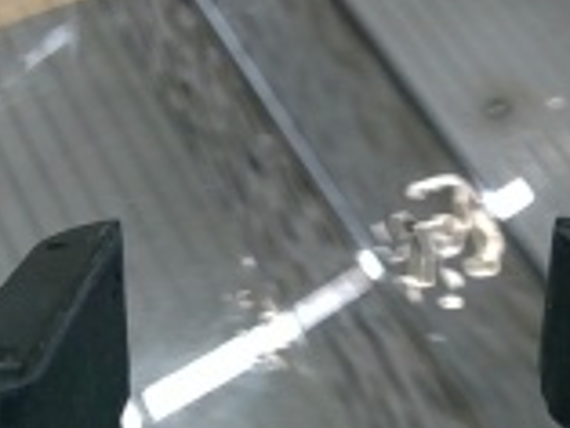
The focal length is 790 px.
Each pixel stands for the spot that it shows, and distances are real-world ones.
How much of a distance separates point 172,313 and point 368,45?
0.103 meters

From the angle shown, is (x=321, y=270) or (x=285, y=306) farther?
(x=285, y=306)

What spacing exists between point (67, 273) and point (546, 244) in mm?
226

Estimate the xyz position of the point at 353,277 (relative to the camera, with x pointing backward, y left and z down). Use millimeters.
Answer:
(-197, -17, 16)

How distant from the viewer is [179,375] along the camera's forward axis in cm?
24.2

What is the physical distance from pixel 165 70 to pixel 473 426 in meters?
0.154

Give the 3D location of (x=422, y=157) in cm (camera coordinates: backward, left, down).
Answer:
(-21.4, -3.7, -1.5)

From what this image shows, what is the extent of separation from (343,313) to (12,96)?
145mm

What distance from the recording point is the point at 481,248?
20.8cm

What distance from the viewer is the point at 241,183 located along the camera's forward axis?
243mm

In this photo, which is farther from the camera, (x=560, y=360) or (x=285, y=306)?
(x=285, y=306)

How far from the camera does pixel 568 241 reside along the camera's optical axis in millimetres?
94

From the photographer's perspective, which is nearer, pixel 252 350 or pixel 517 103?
pixel 252 350

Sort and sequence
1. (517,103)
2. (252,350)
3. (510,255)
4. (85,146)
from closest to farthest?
1. (510,255)
2. (252,350)
3. (85,146)
4. (517,103)

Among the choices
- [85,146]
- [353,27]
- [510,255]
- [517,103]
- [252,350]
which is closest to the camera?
[510,255]

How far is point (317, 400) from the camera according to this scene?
24.4cm

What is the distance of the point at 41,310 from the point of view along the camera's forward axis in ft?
0.255

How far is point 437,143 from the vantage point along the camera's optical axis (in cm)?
20.5

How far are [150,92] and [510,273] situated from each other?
147 millimetres

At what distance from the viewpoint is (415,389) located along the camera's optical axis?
19.3 centimetres

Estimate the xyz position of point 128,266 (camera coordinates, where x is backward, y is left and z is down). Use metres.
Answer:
(-0.255, 0.051, 0.017)

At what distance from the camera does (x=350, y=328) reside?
0.707 ft

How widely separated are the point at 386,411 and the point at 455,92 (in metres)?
0.139
